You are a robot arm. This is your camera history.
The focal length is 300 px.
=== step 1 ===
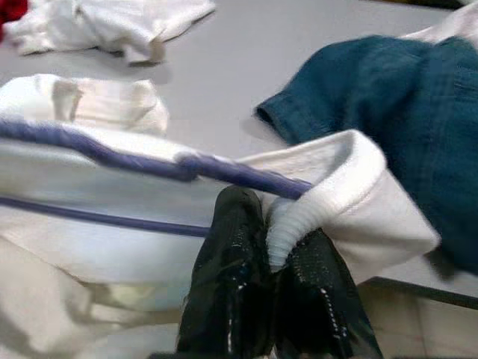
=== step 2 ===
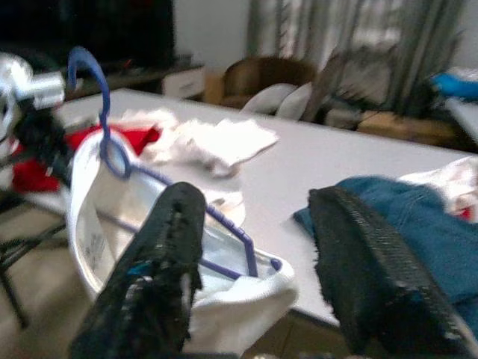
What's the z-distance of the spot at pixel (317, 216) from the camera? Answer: Approximately 9.1 centimeters.
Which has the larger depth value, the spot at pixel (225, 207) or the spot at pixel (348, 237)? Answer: The spot at pixel (225, 207).
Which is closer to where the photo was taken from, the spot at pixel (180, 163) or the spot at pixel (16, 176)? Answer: The spot at pixel (16, 176).
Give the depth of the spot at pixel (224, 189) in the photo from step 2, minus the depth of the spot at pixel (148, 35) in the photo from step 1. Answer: 19.9 centimeters.
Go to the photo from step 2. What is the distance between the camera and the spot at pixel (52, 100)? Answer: Approximately 33.9 centimeters.
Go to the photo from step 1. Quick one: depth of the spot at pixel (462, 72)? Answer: Approximately 21.8 centimeters.
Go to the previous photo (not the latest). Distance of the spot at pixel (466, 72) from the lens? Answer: Approximately 21.7 centimeters.
